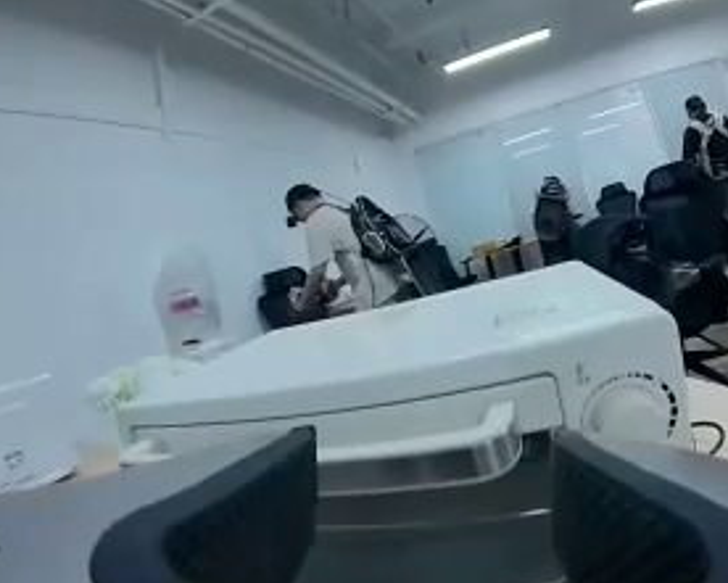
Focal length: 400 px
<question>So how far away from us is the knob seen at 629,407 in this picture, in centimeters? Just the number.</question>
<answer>18.0</answer>
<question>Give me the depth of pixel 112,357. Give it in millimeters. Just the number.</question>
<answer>2117</answer>
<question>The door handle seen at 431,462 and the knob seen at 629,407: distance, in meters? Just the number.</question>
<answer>0.106</answer>
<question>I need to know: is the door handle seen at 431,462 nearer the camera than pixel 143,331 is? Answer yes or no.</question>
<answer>yes</answer>
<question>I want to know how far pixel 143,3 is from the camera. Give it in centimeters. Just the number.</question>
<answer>246.3</answer>
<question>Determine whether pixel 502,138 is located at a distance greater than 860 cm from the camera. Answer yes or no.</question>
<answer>no</answer>
